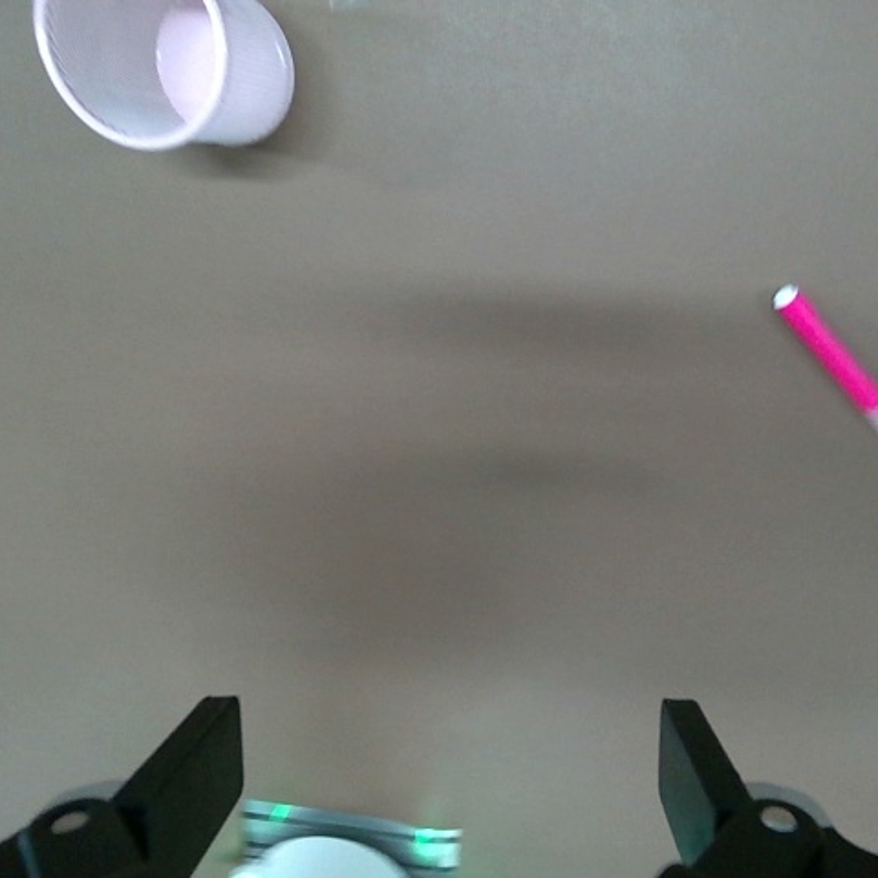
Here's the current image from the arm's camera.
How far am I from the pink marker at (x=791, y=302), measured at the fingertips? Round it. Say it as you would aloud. thirty-five centimetres
